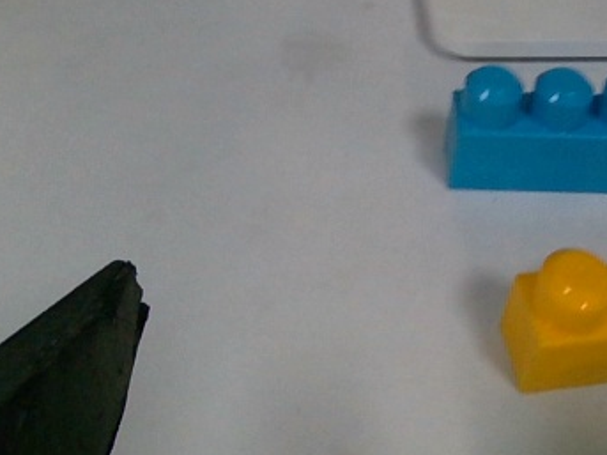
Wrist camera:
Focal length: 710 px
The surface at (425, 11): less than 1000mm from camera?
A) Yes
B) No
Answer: A
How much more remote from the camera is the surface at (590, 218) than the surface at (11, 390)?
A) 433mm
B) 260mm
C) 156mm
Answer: B
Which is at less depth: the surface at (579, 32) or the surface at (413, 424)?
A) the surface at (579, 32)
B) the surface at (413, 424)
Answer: B
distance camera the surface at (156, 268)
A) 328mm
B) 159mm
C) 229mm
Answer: A
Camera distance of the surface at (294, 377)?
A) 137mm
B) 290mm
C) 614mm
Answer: B
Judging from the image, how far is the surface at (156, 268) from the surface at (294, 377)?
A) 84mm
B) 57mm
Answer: A
